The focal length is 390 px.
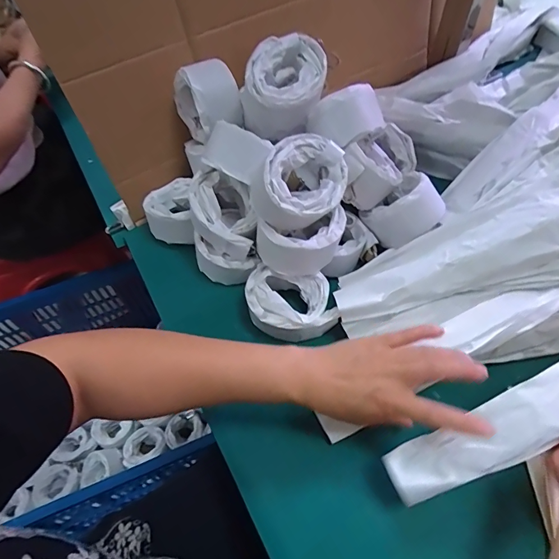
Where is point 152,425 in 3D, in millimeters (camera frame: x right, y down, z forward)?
(-330, 381, 1027)

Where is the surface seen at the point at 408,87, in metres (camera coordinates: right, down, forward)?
(0.213, -0.316, 0.649)

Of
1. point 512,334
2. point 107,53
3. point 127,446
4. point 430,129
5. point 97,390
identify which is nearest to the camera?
point 97,390

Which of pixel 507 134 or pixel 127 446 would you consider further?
pixel 127 446

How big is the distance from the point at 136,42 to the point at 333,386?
0.739 meters

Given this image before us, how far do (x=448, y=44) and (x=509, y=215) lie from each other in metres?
0.407

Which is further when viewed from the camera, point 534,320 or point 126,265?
point 126,265

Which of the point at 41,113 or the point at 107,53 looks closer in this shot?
the point at 107,53

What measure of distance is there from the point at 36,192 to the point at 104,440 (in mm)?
645

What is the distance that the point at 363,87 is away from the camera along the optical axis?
456 millimetres

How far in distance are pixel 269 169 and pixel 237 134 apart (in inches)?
3.69

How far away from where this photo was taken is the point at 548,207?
411 millimetres

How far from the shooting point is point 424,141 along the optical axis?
585mm

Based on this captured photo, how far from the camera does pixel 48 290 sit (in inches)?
38.14

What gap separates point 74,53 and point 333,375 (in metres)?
0.751

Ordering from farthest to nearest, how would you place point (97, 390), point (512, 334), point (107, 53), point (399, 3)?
1. point (107, 53)
2. point (399, 3)
3. point (512, 334)
4. point (97, 390)

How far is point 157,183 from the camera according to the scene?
0.565m

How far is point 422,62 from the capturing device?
2.338 feet

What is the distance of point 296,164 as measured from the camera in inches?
16.24

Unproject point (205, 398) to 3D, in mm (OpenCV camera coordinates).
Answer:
(-65, 104, 346)

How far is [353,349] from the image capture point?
358 mm

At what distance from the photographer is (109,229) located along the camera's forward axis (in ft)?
1.963

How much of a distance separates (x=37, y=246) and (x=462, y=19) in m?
0.956
